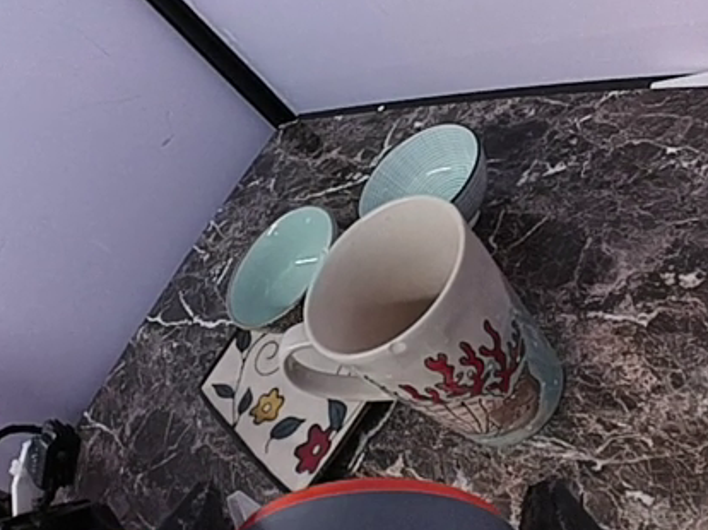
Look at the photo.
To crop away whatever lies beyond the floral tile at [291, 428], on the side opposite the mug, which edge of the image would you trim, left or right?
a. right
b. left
b

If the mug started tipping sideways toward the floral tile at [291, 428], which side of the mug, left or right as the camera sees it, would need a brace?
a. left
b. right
a

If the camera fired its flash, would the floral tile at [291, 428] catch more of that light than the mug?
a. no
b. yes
a

